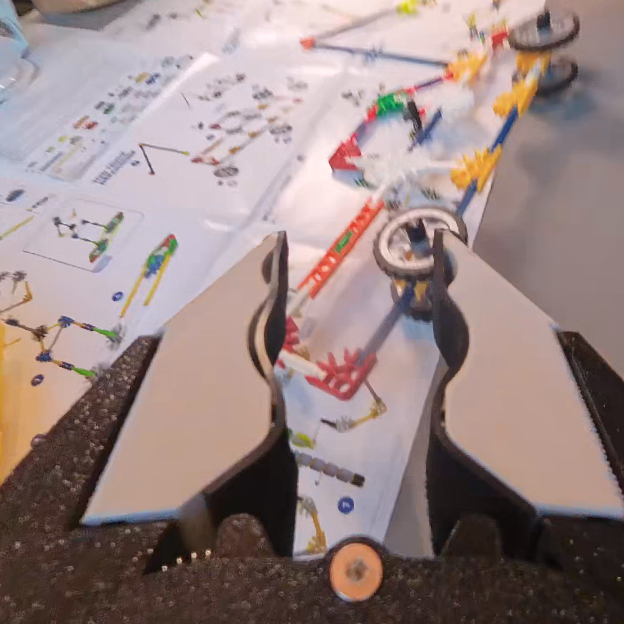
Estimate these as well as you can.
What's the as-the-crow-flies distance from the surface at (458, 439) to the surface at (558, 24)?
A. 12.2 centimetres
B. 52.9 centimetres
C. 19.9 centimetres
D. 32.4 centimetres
D
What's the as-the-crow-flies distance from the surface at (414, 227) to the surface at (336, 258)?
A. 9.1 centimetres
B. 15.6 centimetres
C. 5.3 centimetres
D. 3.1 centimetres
C
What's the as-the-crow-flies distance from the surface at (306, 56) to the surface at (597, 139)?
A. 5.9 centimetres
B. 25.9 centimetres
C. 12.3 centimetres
B
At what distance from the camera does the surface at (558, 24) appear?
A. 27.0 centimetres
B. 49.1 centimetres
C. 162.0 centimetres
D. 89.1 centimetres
A
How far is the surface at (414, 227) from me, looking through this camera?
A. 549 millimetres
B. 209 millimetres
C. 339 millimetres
B
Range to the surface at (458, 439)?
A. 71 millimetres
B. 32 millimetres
A
